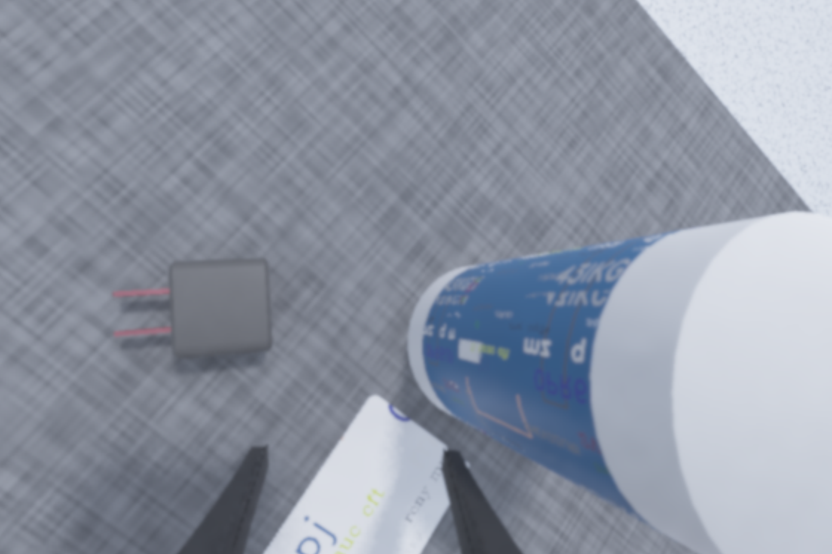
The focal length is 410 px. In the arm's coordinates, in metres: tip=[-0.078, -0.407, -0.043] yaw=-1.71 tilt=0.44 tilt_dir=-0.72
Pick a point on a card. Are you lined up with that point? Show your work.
Card: pixel (354, 528)
Where the gripper would land: (339, 434)
Error right in the picture ≈ 0.006 m
Error up in the picture ≈ -0.036 m
Picture right, in the arm's axes = (cos(yaw), sin(yaw)) = (cos(-1.71), sin(-1.71)) = (-0.139, -0.990)
Picture up, in the arm's axes = (-sin(yaw), cos(yaw)) = (0.990, -0.139)
Move = error right * picture right + error up * picture up = 0.006 * (-0.139, -0.990) + (-0.036) * (0.990, -0.139) = (-0.036, -0.001) m
New position = tip + move = (-0.078, -0.407) + (-0.036, -0.001) = (-0.114, -0.408) m
Length of the move = sqrt((-0.036)^2 + (-0.001)^2) = 0.036 m
Lined up (within 0.02 m)? 0.036 >= 0.02, so no
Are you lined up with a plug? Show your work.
Plug: pixel (214, 308)
Where the gripper would land: (339, 434)
Error right in the picture ≈ -0.047 m
Error up in the picture ≈ 0.048 m
Picture right, in the arm's axes = (cos(yaw), sin(yaw)) = (cos(-1.71), sin(-1.71)) = (-0.139, -0.990)
Picture up, in the arm's axes = (-sin(yaw), cos(yaw)) = (0.990, -0.139)
Move = error right * picture right + error up * picture up = -0.047 * (-0.139, -0.990) + 0.048 * (0.990, -0.139) = (0.054, 0.040) m
New position = tip + move = (-0.078, -0.407) + (0.054, 0.040) = (-0.024, -0.367) m
Length of the move = sqrt(0.054^2 + 0.040^2) = 0.067 m
Lined up (within 0.02 m)? 0.067 >= 0.02, so no
